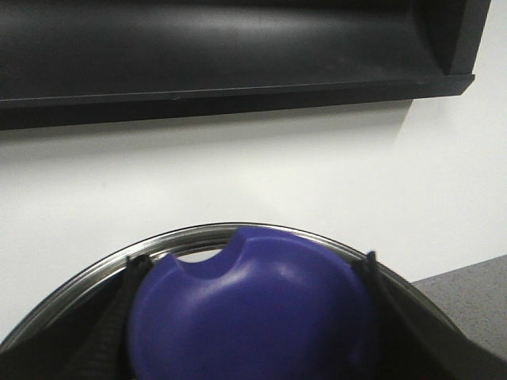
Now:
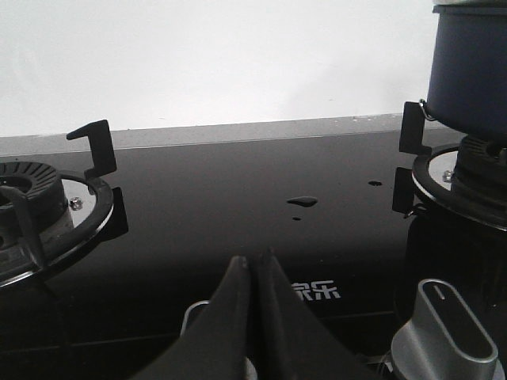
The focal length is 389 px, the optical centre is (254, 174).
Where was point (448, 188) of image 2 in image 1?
out of view
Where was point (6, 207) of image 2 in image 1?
out of view
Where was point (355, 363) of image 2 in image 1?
on the gripper
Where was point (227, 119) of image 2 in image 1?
out of view
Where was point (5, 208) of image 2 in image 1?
out of view
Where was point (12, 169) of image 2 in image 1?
out of view
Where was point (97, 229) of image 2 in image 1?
out of view
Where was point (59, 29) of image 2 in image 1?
out of view
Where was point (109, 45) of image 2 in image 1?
out of view
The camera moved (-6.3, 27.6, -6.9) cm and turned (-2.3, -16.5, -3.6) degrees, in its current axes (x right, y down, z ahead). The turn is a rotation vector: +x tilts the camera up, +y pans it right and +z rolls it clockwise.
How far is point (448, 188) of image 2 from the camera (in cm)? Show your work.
Match in image 1: out of view, so can't triangulate
Depth ≈ 32.2 cm
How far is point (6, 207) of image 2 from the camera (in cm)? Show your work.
Match in image 1: out of view, so can't triangulate
Depth ≈ 26.1 cm
